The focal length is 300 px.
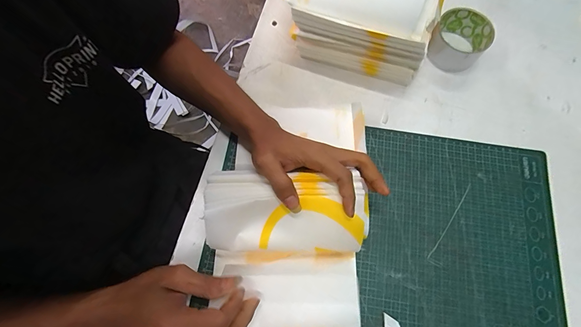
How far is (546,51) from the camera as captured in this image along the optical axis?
1.554 ft

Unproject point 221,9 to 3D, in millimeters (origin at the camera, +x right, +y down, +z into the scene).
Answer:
(-333, -739, 1422)

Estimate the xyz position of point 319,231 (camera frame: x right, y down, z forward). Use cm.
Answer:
(3.3, 7.6, 33.0)

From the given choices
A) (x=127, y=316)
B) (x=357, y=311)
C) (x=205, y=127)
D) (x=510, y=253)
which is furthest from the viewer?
(x=205, y=127)

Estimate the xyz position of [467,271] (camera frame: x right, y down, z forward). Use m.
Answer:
(0.219, 0.134, 0.367)

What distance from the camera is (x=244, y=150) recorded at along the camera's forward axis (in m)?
0.41

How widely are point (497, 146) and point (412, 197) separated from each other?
0.503 ft

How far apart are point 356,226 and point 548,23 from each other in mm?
494

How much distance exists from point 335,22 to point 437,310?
375mm

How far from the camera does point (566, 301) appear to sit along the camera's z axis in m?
0.36

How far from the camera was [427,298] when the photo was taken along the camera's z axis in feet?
1.18

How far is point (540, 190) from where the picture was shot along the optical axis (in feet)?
1.32

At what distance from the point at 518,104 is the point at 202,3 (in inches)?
57.38

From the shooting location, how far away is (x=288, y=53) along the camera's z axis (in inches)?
18.67

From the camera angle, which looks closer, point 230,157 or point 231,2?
point 230,157

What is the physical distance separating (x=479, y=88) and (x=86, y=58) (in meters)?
0.51

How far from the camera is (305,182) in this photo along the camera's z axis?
0.33 meters

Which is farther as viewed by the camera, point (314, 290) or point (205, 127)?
point (205, 127)

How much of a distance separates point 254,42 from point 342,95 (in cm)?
17.3

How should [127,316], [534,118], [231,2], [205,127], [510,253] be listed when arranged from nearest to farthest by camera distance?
[127,316] → [510,253] → [534,118] → [205,127] → [231,2]

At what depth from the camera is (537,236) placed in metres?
0.38

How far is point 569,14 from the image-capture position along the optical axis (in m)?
0.49

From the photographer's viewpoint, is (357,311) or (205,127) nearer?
(357,311)
